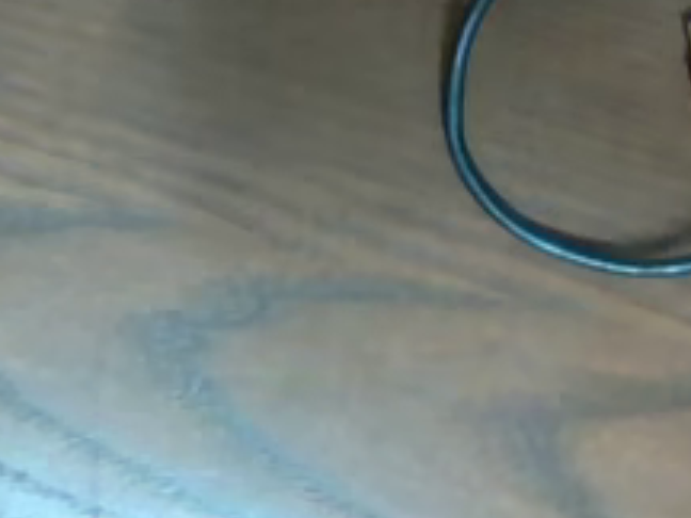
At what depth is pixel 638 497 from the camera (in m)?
0.329

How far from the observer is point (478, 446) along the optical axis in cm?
32.3

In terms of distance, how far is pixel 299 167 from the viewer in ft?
1.041

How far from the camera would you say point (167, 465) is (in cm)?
31.2

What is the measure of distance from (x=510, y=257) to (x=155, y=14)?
132 mm

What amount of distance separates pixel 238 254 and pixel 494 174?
0.083m

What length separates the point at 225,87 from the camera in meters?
0.315

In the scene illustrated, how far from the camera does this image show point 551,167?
1.072ft

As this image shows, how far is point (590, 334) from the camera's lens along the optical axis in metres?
0.328

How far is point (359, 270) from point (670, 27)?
125 mm

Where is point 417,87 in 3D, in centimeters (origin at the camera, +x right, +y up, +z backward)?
(2.2, 5.3, -32.2)

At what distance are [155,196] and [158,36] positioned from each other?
4.9cm

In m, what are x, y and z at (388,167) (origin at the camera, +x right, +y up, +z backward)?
(0.013, 0.028, -0.321)

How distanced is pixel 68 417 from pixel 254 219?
8.1 cm

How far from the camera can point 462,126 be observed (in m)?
0.323

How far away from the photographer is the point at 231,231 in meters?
0.315

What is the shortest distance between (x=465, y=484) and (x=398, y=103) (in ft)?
0.384

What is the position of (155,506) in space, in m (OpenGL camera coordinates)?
(-0.057, -0.073, -0.312)
